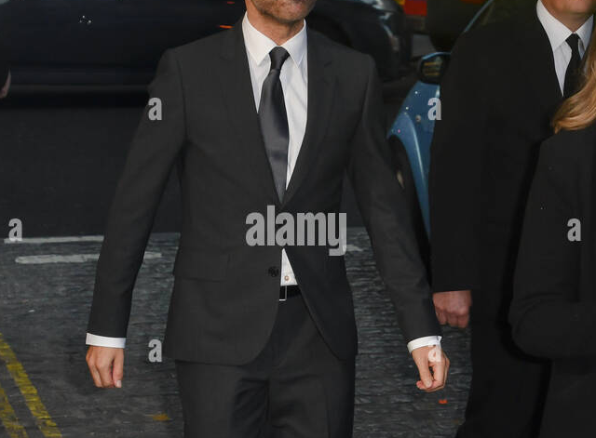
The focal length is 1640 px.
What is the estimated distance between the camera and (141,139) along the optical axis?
4204 mm

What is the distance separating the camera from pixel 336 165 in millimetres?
4257

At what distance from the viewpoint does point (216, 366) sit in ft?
13.5

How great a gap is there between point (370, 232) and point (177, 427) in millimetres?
2452

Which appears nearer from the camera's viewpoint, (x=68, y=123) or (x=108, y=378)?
(x=108, y=378)

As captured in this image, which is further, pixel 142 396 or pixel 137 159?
pixel 142 396

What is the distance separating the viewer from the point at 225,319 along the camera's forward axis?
4.13 meters

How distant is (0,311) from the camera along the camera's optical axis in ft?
27.8

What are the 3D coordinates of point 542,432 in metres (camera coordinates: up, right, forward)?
(-0.46, 0.53, 3.53)

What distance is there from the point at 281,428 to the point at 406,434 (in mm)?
2425

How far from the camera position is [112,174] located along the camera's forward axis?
39.1 feet

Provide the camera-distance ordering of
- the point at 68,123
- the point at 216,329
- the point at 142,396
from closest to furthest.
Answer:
the point at 216,329, the point at 142,396, the point at 68,123

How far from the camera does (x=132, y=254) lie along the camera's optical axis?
13.9ft

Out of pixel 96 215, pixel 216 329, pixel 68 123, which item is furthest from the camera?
pixel 68 123

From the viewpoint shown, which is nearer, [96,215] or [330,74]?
[330,74]

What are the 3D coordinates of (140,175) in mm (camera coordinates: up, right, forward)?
(111, -402, 4174)

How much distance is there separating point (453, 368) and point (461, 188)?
9.04ft

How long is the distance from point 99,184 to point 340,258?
24.4ft

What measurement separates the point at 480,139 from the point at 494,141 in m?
0.04

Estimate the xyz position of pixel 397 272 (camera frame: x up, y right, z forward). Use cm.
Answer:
(-14, 26, 433)

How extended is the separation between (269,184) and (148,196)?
31 cm

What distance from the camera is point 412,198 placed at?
7.84 meters

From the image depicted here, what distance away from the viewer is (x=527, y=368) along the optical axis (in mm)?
4782
